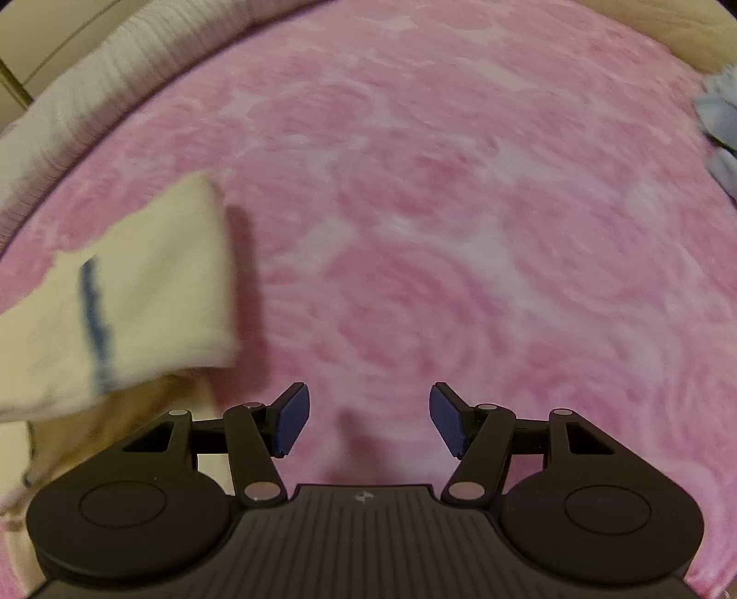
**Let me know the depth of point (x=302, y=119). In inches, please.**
Roughly 12.1 inches.

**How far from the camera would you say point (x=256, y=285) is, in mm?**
Roughly 242 millimetres.

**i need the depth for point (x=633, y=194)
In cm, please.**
Roughly 20.6 centimetres.

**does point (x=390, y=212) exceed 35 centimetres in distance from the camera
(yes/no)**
No.

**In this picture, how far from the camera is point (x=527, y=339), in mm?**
Roughly 187 millimetres.

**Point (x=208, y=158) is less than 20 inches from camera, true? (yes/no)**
Yes.

